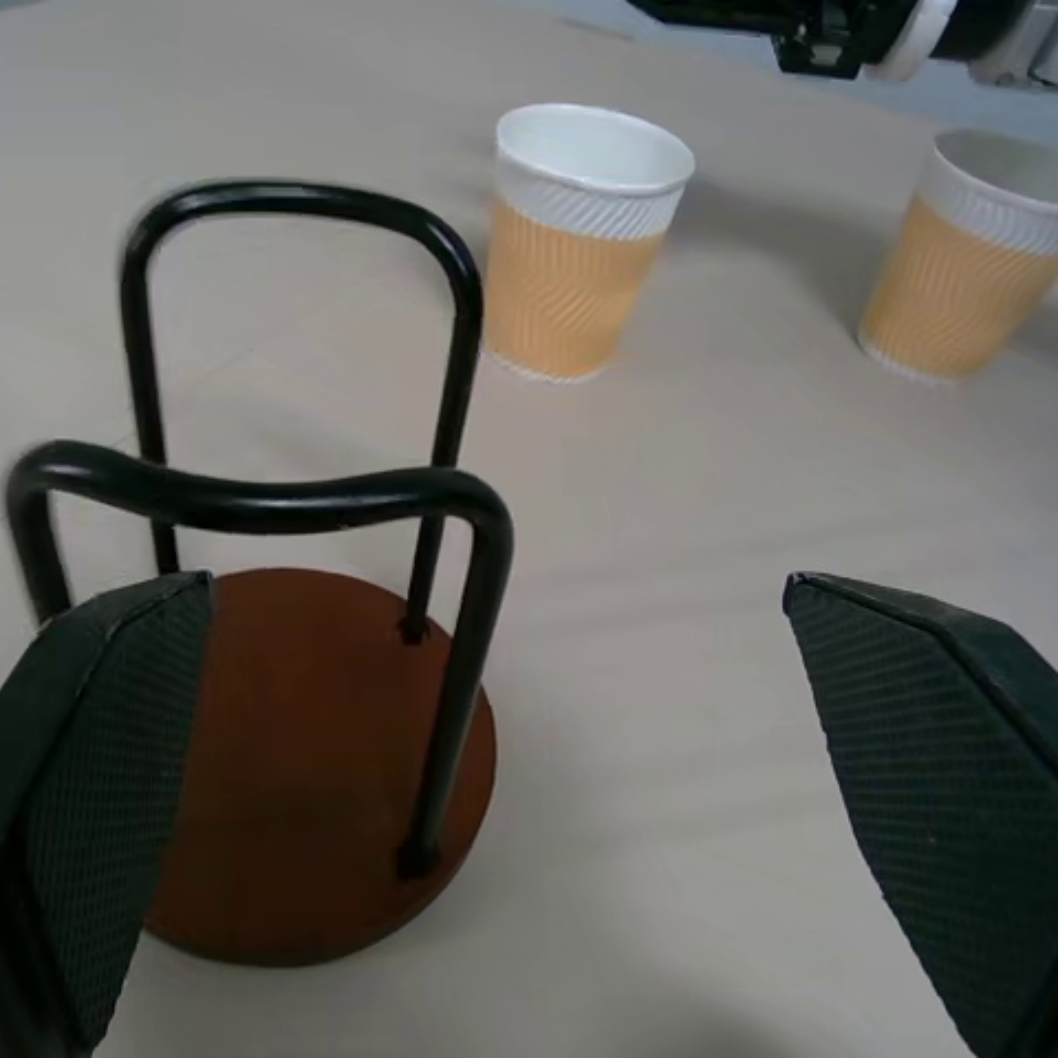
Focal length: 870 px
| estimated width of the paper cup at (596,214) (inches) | 2.3 |
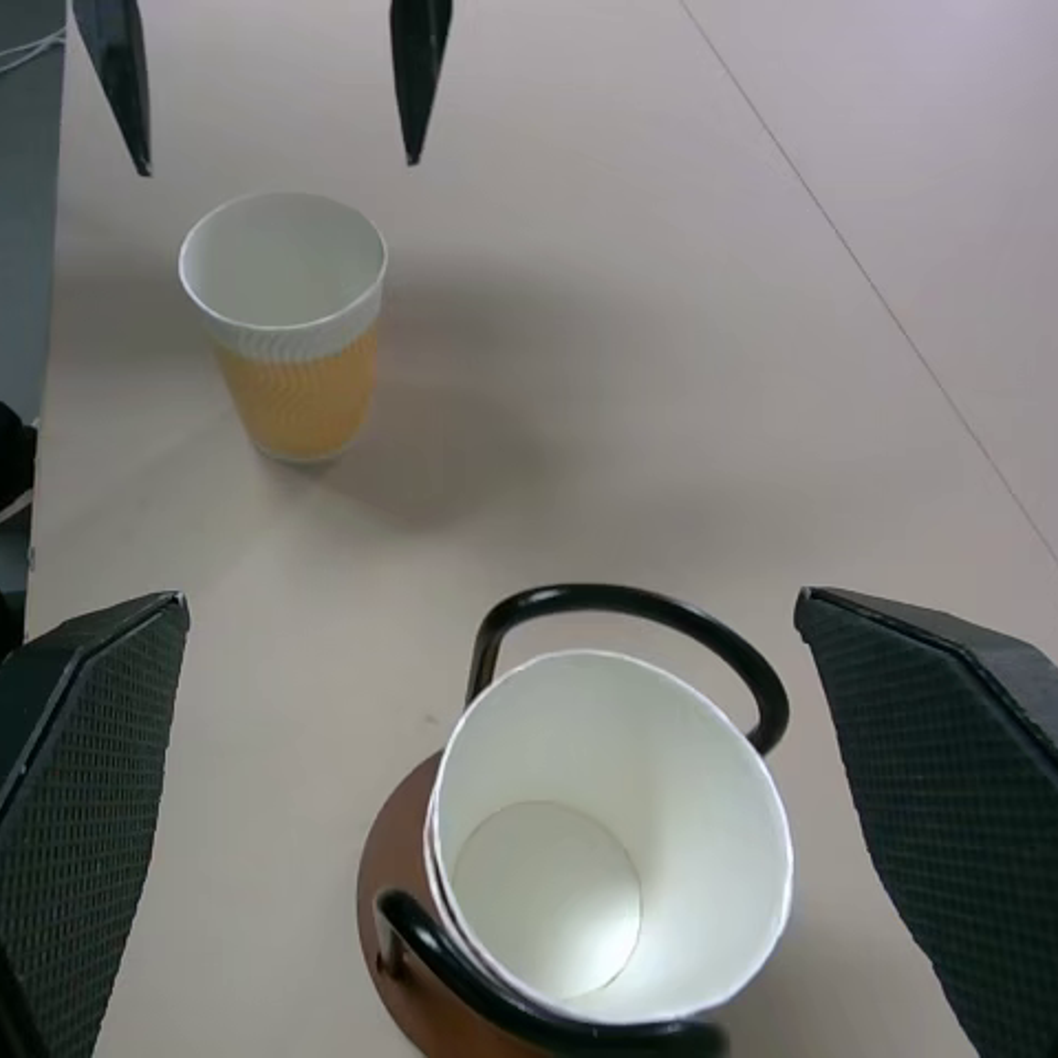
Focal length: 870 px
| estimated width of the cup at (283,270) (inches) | 2.4 |
